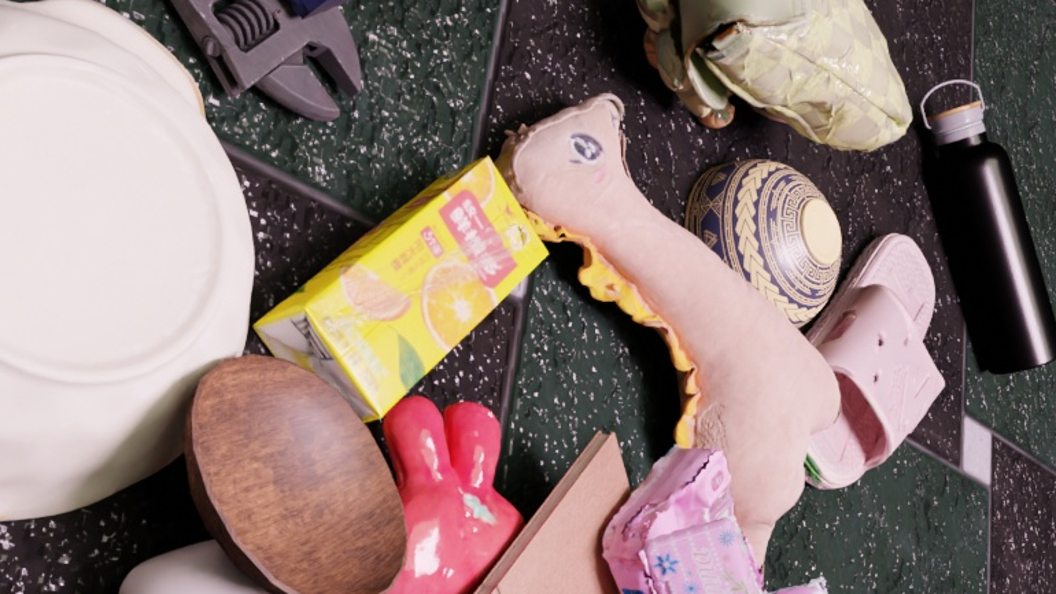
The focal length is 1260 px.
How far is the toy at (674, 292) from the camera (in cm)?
67.2
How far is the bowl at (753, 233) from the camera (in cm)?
76.8
